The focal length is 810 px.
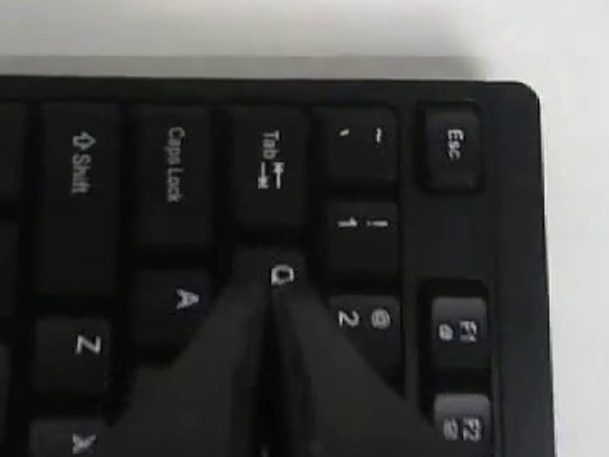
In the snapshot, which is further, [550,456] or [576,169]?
[576,169]

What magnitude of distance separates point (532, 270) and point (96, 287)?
86 millimetres

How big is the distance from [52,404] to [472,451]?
8.0 cm

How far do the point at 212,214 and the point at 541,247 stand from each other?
2.61 inches

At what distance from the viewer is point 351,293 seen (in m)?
0.162

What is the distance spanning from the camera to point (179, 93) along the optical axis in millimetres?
164

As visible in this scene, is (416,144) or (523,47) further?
(523,47)

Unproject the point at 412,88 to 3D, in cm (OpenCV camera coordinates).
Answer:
(2.2, -2.9, 16.8)

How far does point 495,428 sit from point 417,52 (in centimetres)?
8.3

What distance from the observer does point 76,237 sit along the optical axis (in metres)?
0.157

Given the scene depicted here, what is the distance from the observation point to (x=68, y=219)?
0.157m

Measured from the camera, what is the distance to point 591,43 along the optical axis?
19.2 centimetres

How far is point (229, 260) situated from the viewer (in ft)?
0.527

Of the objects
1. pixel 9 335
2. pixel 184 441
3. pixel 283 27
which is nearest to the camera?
pixel 184 441

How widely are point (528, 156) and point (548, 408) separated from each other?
0.162 ft

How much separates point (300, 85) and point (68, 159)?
4.9 cm

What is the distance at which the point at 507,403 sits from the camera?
166 millimetres

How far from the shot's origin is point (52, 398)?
6.15 inches

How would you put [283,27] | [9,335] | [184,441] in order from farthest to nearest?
[283,27] > [9,335] > [184,441]

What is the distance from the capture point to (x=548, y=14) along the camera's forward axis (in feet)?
0.627

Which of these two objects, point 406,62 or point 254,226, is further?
point 406,62

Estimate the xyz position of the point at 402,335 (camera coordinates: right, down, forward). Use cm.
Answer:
(1.9, 2.1, 16.4)

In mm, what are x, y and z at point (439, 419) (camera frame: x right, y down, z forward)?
(26, 36, 162)
